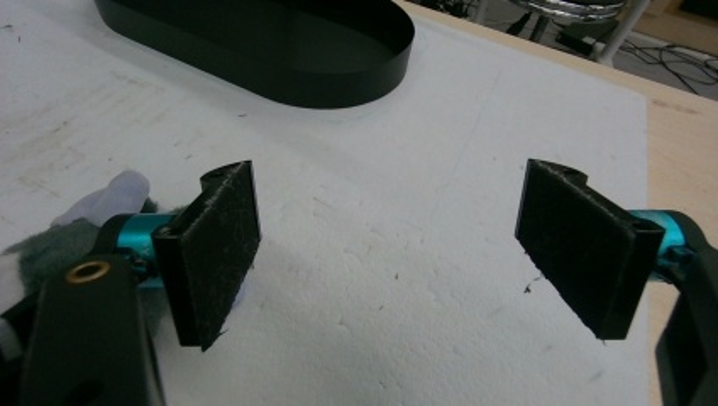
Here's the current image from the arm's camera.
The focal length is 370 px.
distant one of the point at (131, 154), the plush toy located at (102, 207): The point at (131, 154).
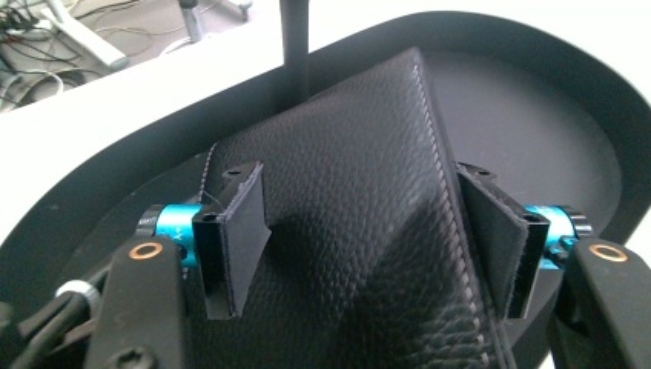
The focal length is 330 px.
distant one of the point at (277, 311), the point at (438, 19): The point at (438, 19).
